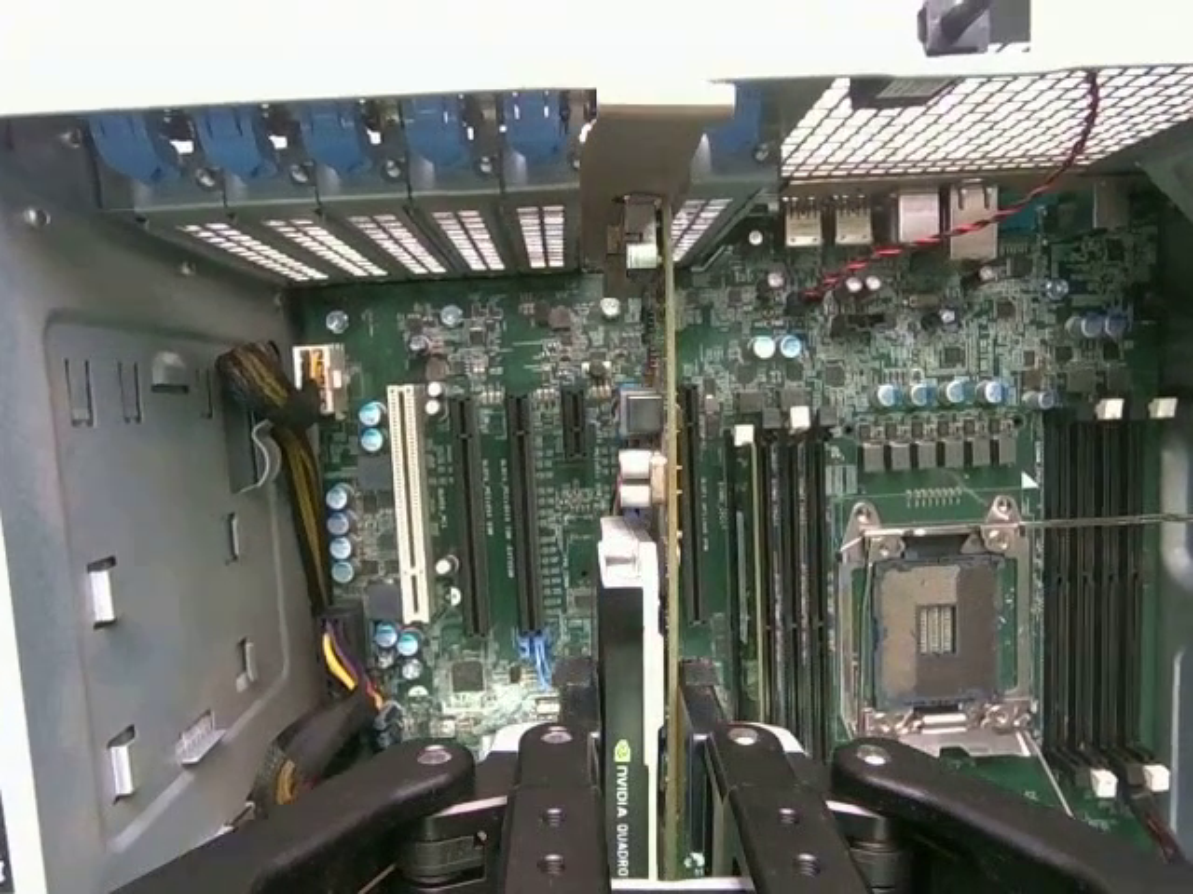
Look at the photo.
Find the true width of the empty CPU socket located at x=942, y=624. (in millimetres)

I'd say 49 millimetres.

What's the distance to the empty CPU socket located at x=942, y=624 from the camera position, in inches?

Maybe 11.3 inches.

